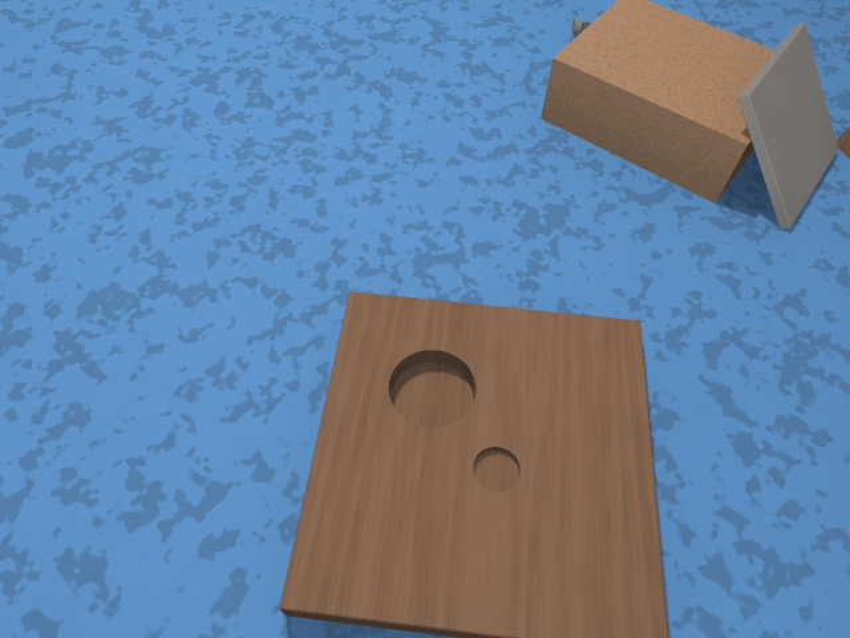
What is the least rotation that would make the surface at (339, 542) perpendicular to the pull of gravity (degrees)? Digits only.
0
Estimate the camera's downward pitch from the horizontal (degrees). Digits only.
56
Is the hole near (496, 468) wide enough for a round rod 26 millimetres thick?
No.
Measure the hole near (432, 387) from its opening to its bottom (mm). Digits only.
11
